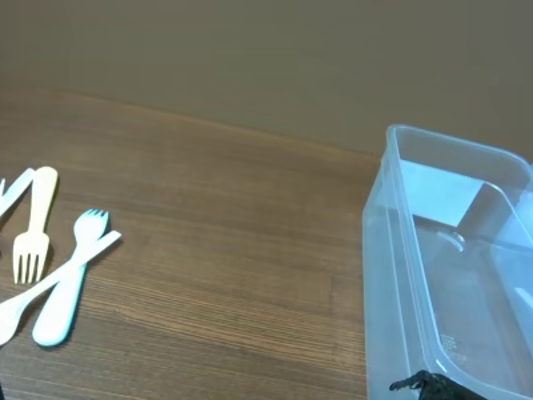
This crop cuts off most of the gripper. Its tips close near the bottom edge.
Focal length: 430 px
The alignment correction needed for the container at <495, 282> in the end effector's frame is 27.0 centimetres right and 14.3 centimetres down.
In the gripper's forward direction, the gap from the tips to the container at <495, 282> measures 28.1 centimetres.
